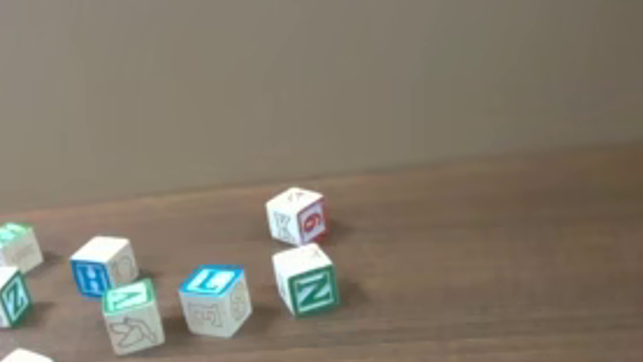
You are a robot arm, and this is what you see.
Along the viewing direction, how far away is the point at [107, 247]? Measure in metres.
About 0.506 metres.
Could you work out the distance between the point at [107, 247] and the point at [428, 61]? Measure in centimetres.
About 28.3 centimetres.
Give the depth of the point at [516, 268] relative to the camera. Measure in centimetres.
About 46.8 centimetres.
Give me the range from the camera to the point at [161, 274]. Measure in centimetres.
About 52.4 centimetres.
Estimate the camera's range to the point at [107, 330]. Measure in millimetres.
About 469 millimetres.
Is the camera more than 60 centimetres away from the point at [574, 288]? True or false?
False.
